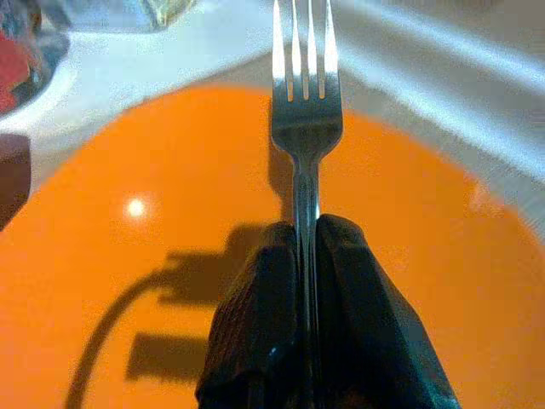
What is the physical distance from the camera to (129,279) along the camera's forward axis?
6.03 inches

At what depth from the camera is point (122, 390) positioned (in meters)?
0.129

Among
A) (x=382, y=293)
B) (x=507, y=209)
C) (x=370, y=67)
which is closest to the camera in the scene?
(x=382, y=293)

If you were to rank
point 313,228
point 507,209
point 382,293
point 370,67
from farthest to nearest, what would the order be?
point 370,67 > point 507,209 > point 313,228 > point 382,293

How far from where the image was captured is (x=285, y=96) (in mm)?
129

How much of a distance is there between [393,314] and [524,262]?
88mm

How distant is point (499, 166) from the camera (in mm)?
172

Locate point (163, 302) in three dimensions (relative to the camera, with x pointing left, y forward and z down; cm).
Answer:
(4.7, 14.6, 4.1)

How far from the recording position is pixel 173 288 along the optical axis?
0.148 metres

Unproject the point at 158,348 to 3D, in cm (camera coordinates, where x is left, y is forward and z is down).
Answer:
(4.6, 13.6, 5.6)

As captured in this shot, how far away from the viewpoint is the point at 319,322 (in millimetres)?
73

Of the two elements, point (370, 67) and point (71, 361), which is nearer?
point (71, 361)

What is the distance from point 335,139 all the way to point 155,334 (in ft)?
0.338

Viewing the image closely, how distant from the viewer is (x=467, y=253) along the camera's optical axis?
0.418 feet

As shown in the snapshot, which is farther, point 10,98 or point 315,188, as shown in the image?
point 10,98

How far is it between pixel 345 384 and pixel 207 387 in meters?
0.024

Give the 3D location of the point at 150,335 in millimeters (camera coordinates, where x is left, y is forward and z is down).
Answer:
(50, 139, 53)

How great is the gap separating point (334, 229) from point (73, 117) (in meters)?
0.250

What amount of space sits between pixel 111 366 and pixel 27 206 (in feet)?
0.338

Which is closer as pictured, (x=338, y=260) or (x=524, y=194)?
(x=338, y=260)

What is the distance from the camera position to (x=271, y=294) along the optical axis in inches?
2.56

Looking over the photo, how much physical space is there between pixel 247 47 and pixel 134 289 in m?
0.209

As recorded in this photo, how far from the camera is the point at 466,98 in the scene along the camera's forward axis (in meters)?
0.190
